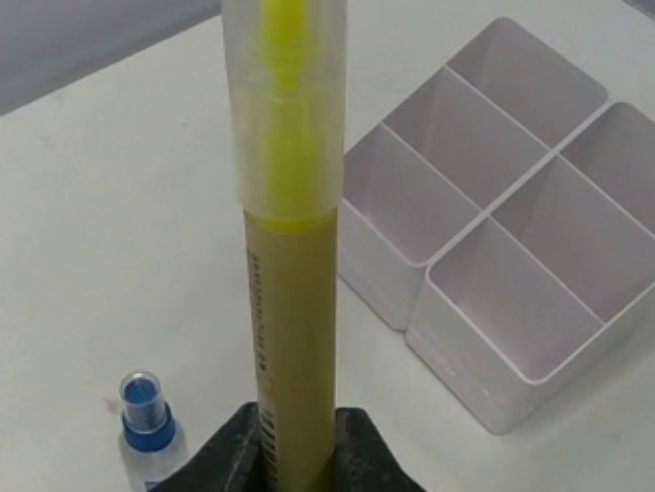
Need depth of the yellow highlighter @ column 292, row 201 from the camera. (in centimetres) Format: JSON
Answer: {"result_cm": 8.3}
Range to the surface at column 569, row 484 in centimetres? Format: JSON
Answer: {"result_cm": 45.2}
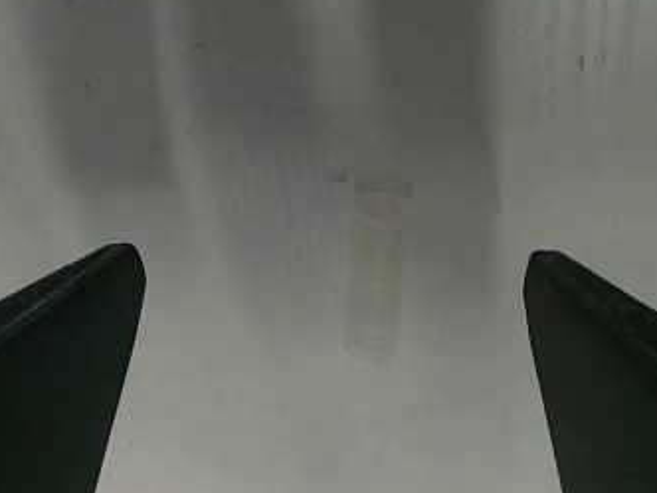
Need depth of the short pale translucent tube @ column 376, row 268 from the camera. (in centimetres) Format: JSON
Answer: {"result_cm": 17.6}
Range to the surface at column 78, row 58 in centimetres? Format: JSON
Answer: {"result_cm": 14.7}
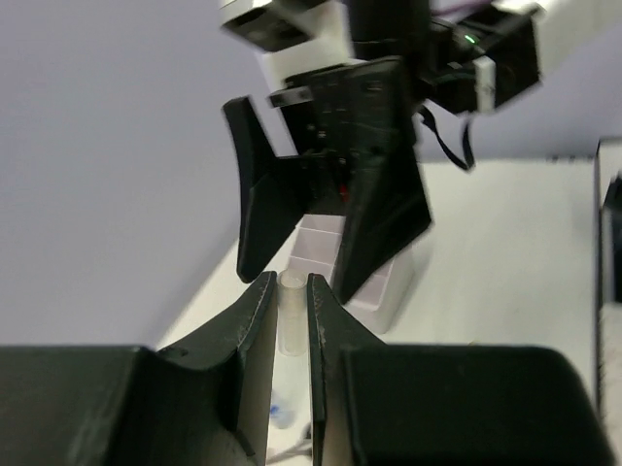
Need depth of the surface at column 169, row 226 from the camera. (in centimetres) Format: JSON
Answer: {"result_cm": 77.9}
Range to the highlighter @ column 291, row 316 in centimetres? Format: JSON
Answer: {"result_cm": 14.8}
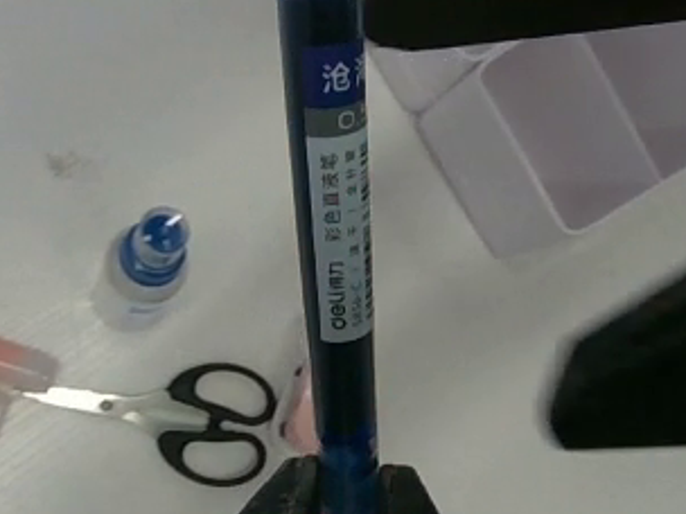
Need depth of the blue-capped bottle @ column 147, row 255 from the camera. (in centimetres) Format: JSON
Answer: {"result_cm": 30.7}
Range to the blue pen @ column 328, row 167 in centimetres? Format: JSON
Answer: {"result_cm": 10.7}
